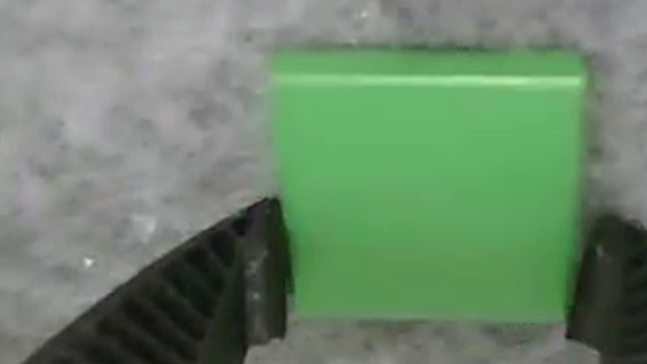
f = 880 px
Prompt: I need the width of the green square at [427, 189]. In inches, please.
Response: 1.6 in

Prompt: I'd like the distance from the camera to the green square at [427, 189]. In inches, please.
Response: 4.7 in

